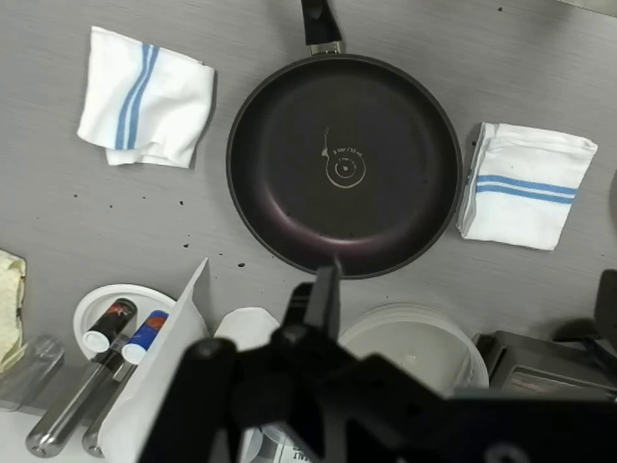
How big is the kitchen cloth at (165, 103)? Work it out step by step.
Physical size ≈ 16.3 cm
Opposite edges: (86, 93), (210, 110)
Size in the image = √((210 - 86)² + (110 - 93)²) = 125 px
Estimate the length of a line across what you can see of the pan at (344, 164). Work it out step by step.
Physical size ≈ 29.9 cm
Opposite edges: (256, 88), (431, 244)
Size in the image = √((431 - 256)² + (244 - 88)²) = 234 px
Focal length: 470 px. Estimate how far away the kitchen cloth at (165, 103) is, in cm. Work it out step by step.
Depth = focal length × physical size / size in the image = 470 × 16.3 / 125 = 61.3 cm
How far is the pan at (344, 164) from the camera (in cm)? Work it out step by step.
Depth = focal length × physical size / size in the image = 470 × 29.9 / 234 = 60.1 cm
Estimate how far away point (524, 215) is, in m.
0.656
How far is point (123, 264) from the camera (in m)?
0.757
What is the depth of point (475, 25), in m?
0.574
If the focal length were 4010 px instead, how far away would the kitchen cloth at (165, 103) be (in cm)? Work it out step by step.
Depth = focal length × physical size / size in the image = 4010 × 16.3 / 125 = 522.9 cm
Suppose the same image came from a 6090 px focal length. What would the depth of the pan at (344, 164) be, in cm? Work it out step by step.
Depth = focal length × physical size / size in the image = 6090 × 29.9 / 234 = 778.2 cm
